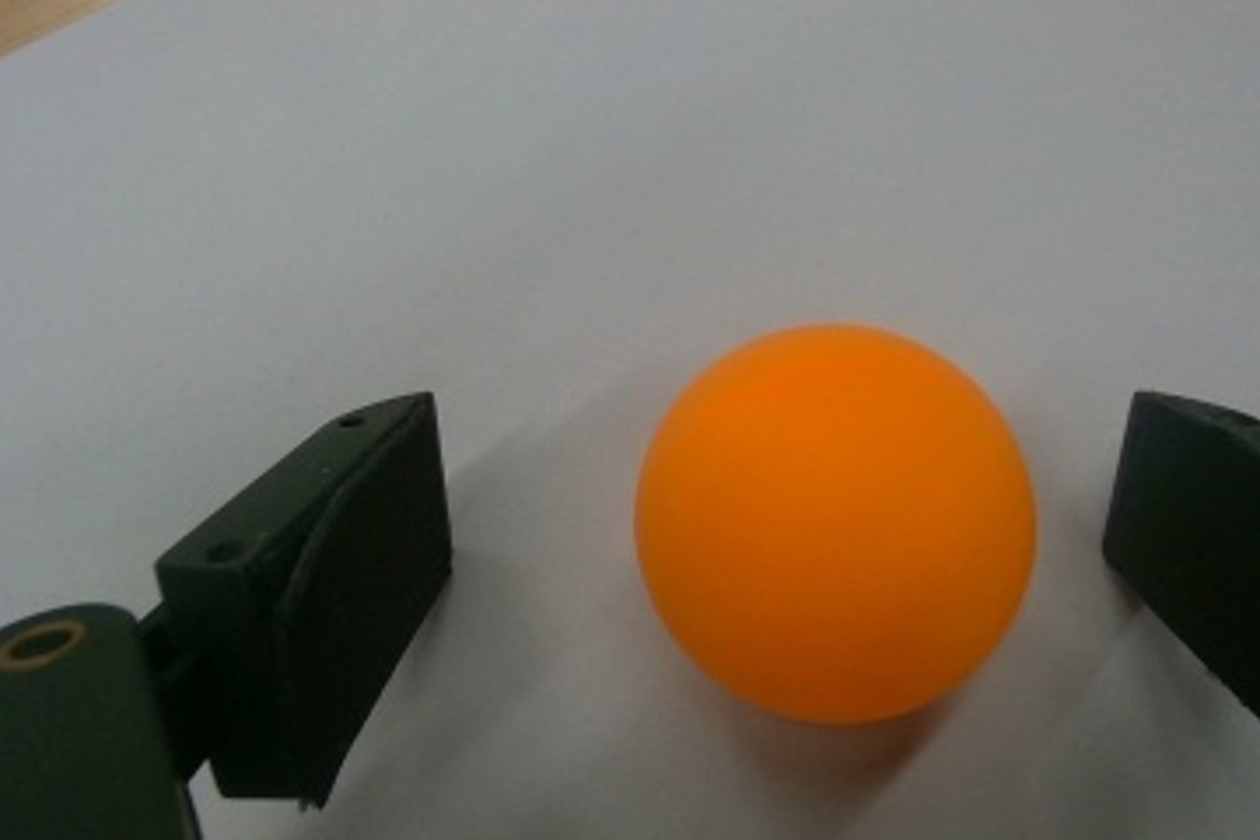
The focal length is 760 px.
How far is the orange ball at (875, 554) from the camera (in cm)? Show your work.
Physical span ~ 3.8 cm
Edges: (673, 403), (995, 644)
Span in pixels = sqrt((995 - 673)**2 + (644 - 403)**2) = 402 px
Distance = focal length * physical span / span in pixels = 760 * 3.8 / 402 = 7.2 cm
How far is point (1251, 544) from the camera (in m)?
0.068
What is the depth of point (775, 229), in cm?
12.1
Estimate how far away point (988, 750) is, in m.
0.087
